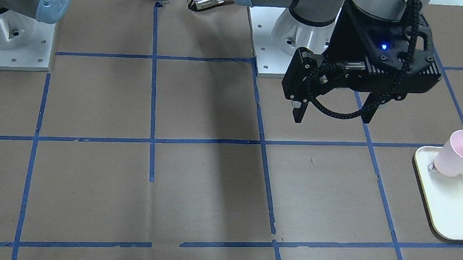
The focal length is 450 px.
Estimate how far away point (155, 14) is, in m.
1.160
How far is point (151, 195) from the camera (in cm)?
90.4
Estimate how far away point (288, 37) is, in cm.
108.8
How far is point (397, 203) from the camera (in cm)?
91.8
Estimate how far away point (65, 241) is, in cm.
84.9
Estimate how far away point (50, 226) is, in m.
0.864
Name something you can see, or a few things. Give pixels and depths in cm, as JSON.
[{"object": "pink plastic cup", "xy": [462, 148], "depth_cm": 94.2}, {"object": "cream plastic tray", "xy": [454, 204], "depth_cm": 92.4}]
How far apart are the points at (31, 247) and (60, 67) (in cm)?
44.6
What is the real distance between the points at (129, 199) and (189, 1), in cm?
59.9
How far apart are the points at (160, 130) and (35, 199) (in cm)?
29.9
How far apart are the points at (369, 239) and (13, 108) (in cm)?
79.6
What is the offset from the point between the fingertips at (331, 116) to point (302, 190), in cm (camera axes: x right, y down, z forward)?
4.8, 10.8, 33.6
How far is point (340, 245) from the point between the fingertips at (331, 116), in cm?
36.2
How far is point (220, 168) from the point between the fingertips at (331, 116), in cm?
37.3
